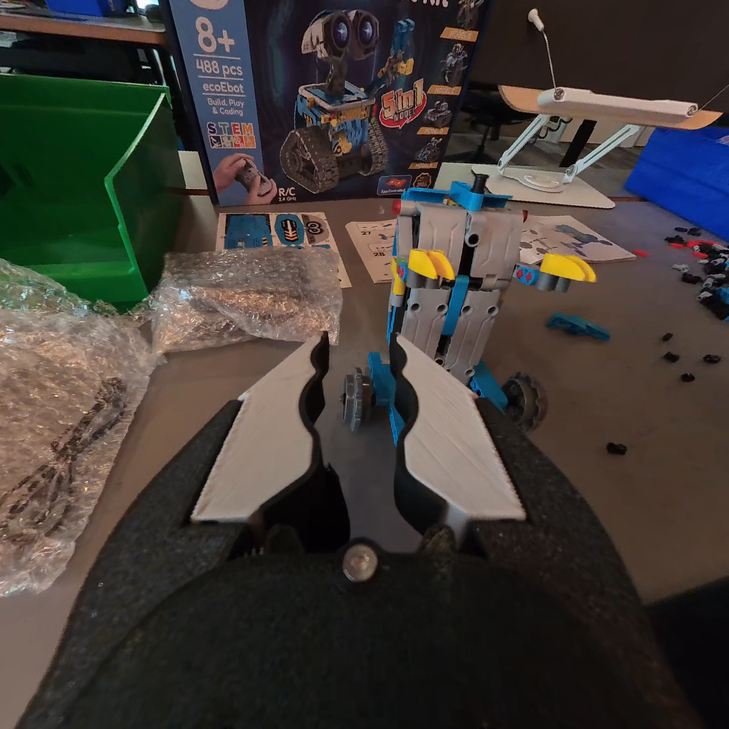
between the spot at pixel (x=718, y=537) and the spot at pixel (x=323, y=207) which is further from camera That's the spot at pixel (x=323, y=207).
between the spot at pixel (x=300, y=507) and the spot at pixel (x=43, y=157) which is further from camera That's the spot at pixel (x=43, y=157).
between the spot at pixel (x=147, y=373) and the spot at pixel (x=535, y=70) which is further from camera That's the spot at pixel (x=535, y=70).
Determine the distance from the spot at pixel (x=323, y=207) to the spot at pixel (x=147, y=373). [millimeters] Roughly 321 mm.
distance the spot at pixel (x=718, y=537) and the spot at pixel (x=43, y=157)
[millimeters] Approximately 696 mm.
